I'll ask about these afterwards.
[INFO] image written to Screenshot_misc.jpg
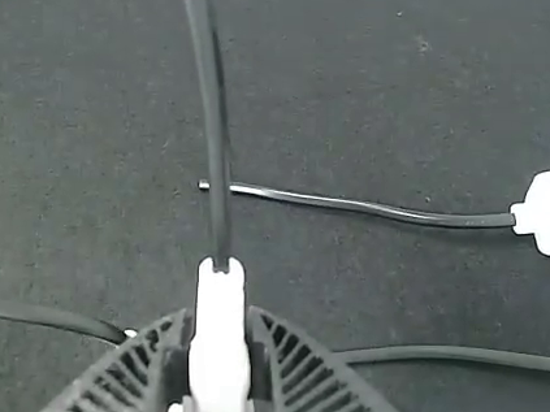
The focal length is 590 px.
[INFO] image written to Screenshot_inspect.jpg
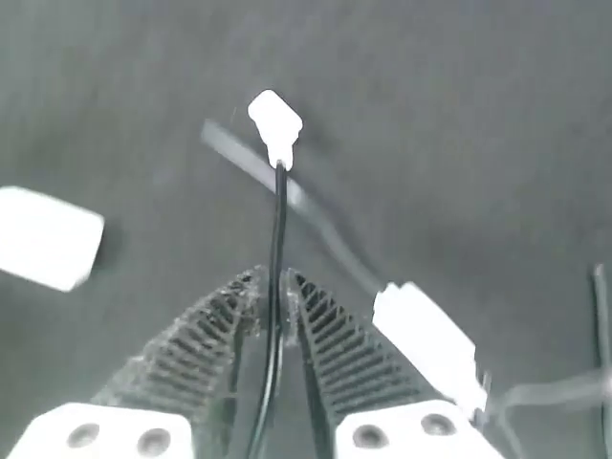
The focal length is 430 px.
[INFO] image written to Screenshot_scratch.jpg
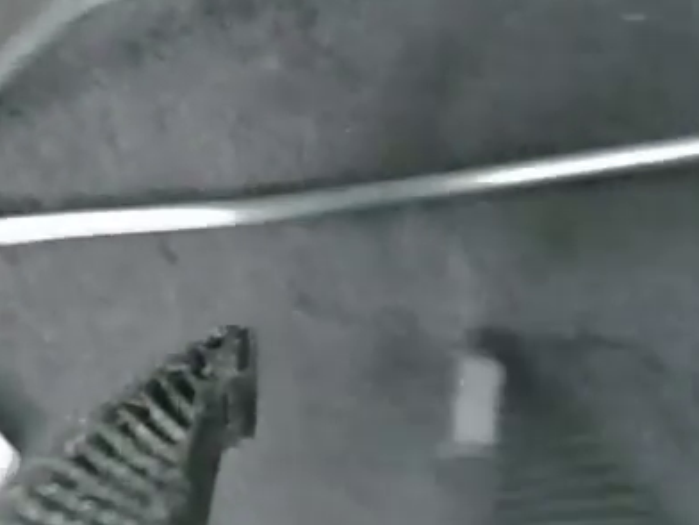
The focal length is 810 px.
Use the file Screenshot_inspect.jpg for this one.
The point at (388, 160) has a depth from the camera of 22.2 centimeters.
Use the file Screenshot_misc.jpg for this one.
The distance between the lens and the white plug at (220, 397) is 11.6 centimeters.
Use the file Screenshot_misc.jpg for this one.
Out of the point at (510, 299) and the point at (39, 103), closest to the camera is the point at (510, 299).
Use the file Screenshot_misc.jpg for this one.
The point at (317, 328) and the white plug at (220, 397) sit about 10.9 centimeters from each other.
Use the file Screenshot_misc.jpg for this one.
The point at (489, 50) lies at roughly 27.0 centimeters from the camera.
